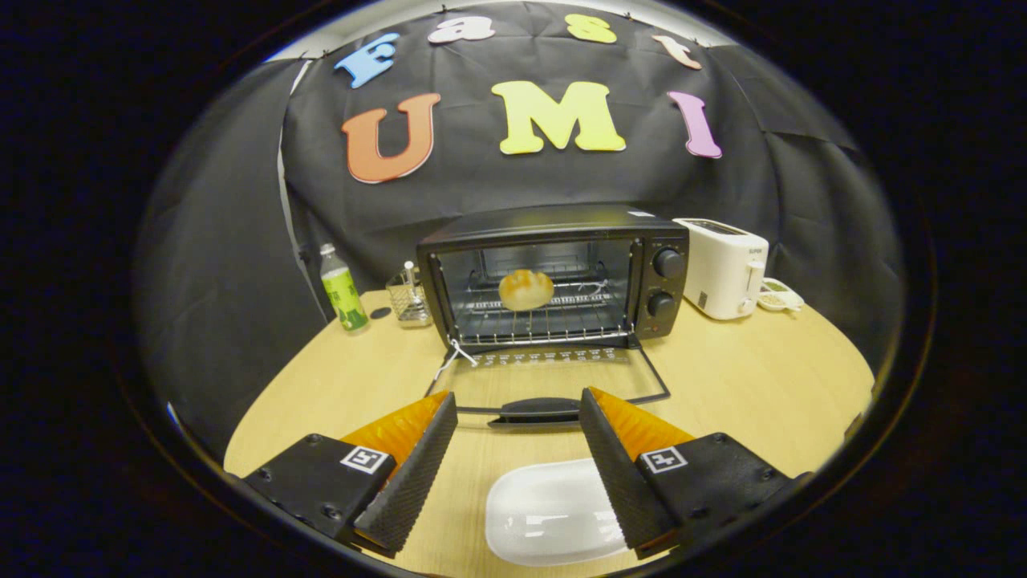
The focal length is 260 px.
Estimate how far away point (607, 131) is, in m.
0.55
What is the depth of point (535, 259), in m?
0.52
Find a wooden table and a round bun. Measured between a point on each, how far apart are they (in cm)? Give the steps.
Wooden table: pixel (722, 377), depth ~ 25.1 cm
Round bun: pixel (525, 289), depth ~ 34.5 cm
Gap in the image plane ~ 30.3 cm
Depth gap = 34.5 - 25.1 = 9.4 cm
Straight-line distance = sqrt(gap in the image plane**2 + depth gap**2) = sqrt(30.3**2 + 9.4**2) = 31.7 cm
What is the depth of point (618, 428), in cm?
9.3
